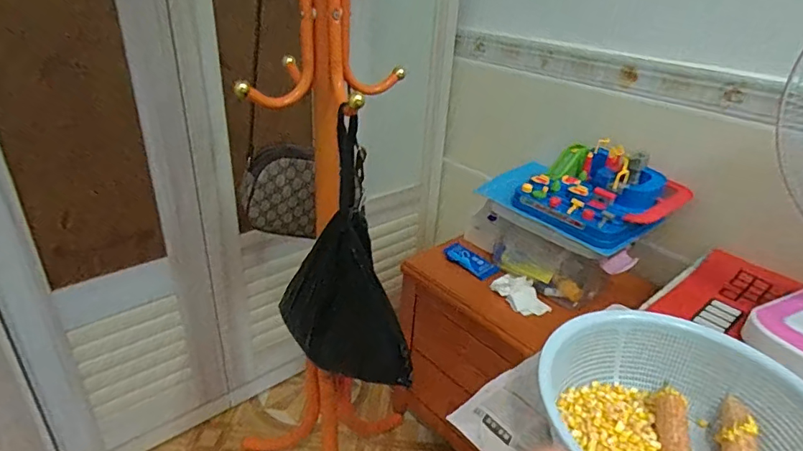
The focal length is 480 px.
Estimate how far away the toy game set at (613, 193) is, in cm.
94.9
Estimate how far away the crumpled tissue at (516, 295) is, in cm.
97.3
